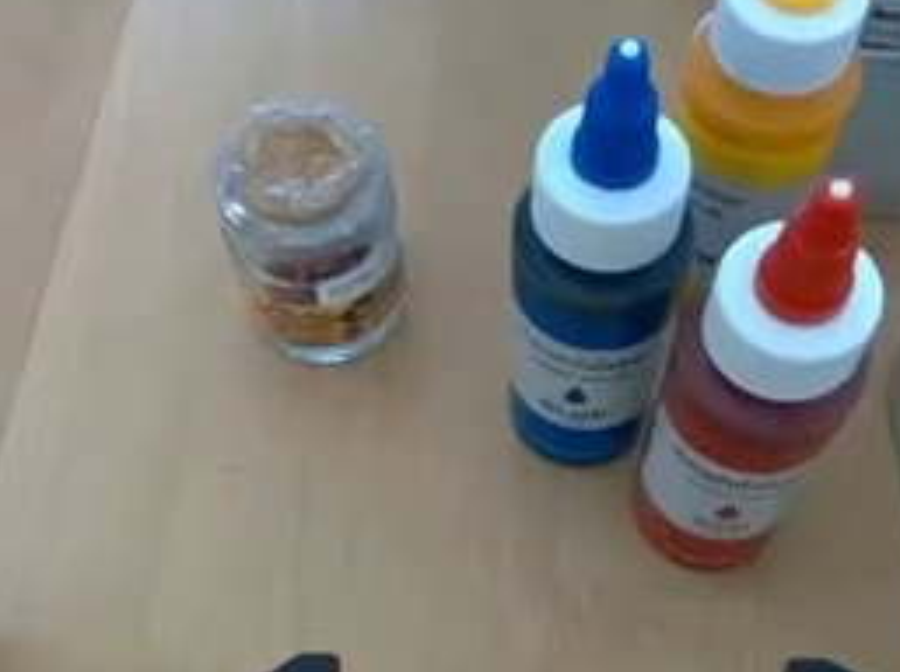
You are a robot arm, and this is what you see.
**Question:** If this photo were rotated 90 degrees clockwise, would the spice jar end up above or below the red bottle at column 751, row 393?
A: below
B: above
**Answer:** B

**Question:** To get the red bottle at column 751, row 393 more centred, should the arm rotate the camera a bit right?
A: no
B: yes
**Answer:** B

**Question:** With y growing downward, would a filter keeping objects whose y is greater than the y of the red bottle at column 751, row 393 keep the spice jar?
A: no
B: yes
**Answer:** A

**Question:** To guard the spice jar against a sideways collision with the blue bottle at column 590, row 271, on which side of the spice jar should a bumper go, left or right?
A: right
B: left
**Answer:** A

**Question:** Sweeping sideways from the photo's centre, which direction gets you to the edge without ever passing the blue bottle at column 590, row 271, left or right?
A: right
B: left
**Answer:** B

